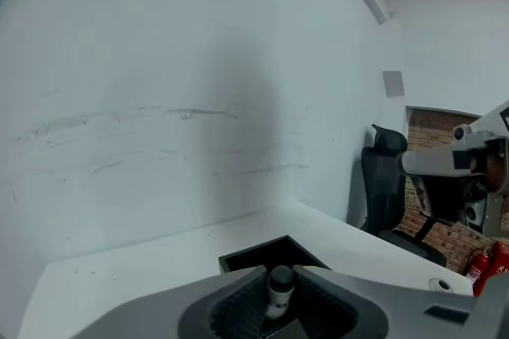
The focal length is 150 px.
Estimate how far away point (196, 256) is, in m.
0.28
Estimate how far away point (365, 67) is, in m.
0.68
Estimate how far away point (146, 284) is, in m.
0.19
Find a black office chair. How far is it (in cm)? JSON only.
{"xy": [384, 189], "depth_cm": 84.0}
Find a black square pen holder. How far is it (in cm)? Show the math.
Position in the image: (257, 257)
Edges: (221, 255), (307, 251)
Apparent size = sqrt((307 - 221)^2 + (255 - 251)^2) = 86 px
Actual size: about 8.9 cm
Depth = focal length * actual size / apparent size = 150 * 8.9 / 86 = 15.5 cm
